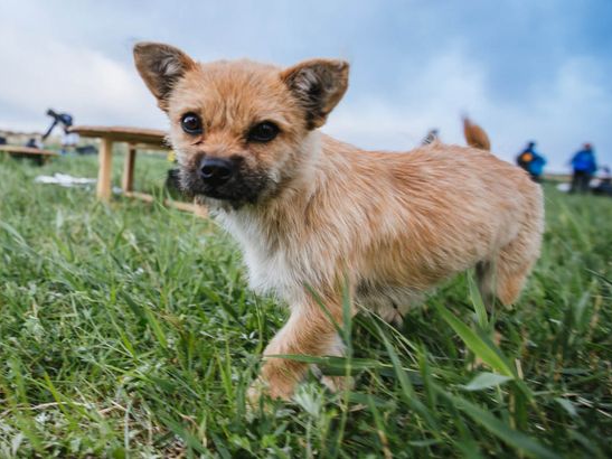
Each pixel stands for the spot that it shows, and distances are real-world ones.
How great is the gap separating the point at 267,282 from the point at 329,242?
37cm

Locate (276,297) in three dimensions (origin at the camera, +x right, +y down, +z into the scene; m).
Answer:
(-0.15, 0.34, 2.20)

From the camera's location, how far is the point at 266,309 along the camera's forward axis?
7.68ft

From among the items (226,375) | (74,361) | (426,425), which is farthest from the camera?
(74,361)

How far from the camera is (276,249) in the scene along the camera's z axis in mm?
2037

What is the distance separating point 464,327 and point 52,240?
2.83m

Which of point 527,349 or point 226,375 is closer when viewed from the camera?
point 226,375

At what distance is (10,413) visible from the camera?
1633 millimetres

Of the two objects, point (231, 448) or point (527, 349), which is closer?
point (231, 448)

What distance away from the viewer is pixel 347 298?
1.47 metres

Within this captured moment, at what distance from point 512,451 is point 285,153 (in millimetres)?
1386

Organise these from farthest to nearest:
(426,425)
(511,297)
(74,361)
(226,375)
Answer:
(511,297), (74,361), (226,375), (426,425)

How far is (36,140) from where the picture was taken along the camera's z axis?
1185 centimetres

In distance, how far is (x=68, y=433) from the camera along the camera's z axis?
4.92 feet

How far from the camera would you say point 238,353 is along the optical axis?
197cm

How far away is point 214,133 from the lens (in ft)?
6.19

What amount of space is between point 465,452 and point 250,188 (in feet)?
4.06

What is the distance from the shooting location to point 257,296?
7.43 ft

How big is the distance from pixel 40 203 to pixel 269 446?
405cm

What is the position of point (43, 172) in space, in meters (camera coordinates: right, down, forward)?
(-4.65, -1.00, 7.70)

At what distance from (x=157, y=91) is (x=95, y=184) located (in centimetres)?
482

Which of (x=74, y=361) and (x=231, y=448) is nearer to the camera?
(x=231, y=448)

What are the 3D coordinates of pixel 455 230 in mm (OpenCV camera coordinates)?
(792, 3, 2297)
